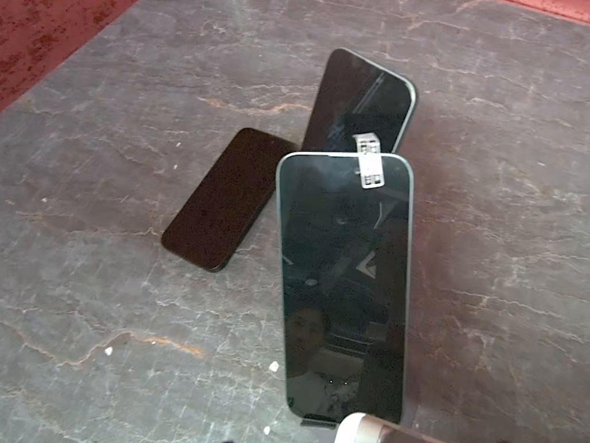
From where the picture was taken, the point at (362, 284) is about two hundred two millimetres away.
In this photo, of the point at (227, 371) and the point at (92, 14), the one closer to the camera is the point at (227, 371).
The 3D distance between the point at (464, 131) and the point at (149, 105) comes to three hundred sixty-two millimetres.
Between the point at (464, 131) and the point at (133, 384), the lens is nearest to the point at (133, 384).
